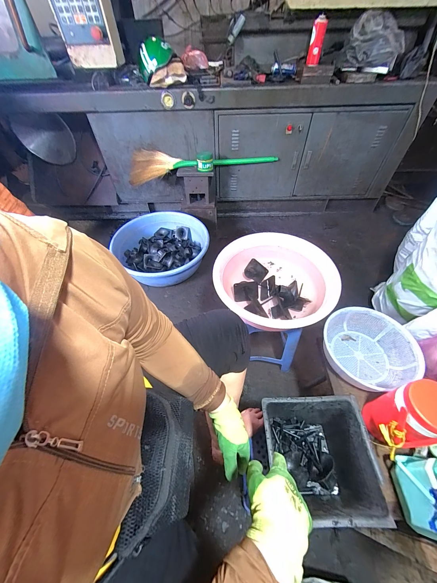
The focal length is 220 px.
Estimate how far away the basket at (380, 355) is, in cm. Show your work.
Opposite edges: (323, 348), (420, 349)
Real size ≈ 31.2 cm
Size in pixels = sqrt((420 - 323)^2 + (349 - 348)^2) = 97 px
Depth = focal length * real size / size in pixels = 220 * 31.2 / 97 = 70.8 cm
